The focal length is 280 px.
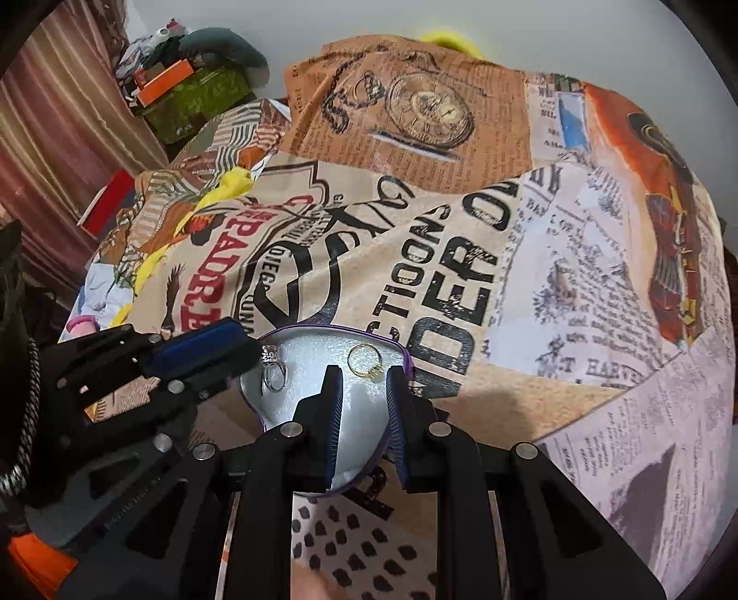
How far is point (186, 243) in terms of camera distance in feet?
0.782

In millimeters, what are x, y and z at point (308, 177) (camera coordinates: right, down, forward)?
(-68, -169, 347)

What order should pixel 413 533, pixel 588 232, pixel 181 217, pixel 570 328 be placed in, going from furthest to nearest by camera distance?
pixel 181 217 → pixel 588 232 → pixel 570 328 → pixel 413 533

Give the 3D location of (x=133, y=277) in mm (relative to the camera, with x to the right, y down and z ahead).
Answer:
(-519, -64, 498)

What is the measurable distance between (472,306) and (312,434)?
0.134 metres

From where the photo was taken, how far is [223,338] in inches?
5.01

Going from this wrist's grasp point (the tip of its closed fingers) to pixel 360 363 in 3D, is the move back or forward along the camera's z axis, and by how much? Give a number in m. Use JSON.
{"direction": "forward", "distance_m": 0.027}

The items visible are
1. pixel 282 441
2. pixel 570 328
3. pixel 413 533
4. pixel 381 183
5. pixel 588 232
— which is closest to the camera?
pixel 282 441

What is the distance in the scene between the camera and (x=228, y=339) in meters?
0.127

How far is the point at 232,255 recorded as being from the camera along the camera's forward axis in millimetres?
217

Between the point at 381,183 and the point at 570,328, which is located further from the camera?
the point at 381,183

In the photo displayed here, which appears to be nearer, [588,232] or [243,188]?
[588,232]

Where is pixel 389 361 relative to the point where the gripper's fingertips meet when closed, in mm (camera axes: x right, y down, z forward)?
(15, -7, 22)

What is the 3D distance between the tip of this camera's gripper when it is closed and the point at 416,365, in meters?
0.051

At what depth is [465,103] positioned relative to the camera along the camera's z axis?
32.3cm

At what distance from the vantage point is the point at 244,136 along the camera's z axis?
677mm

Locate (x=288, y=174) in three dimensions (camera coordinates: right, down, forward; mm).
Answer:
(-98, -178, 351)

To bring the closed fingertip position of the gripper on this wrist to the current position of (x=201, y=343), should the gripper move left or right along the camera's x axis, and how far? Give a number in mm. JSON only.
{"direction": "left", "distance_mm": 76}

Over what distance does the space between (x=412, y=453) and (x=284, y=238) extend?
0.196 m

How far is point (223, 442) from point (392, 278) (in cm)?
16.4

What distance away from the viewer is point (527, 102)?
1.091 ft

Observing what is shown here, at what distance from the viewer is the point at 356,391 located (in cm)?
15.0

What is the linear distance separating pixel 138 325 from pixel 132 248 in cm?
45.3

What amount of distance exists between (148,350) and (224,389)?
4.7cm

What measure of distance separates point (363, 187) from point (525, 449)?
1.043 ft

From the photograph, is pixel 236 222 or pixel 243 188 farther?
pixel 243 188

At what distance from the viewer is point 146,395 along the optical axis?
188mm
